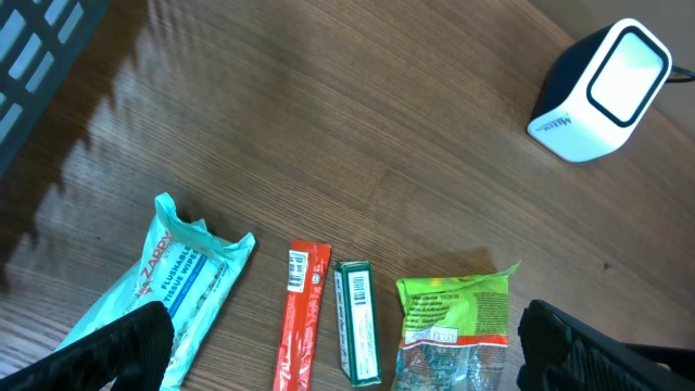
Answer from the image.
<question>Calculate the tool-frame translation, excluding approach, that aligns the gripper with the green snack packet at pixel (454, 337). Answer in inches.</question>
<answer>right by 3.6 inches, down by 6.7 inches</answer>
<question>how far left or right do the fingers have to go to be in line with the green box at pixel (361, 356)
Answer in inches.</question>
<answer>right by 0.4 inches</answer>
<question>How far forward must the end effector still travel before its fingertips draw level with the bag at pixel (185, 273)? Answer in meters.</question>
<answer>roughly 0.122 meters</answer>
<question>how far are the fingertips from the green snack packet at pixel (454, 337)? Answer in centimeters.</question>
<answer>roughly 24.4 centimeters</answer>
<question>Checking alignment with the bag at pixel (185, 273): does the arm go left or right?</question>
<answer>left</answer>
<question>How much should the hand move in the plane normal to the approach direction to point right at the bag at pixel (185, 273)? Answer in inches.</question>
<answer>left by 4.4 inches, down by 3.2 inches</answer>
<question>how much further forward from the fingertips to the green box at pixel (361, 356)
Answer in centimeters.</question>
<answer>roughly 12.0 centimeters</answer>
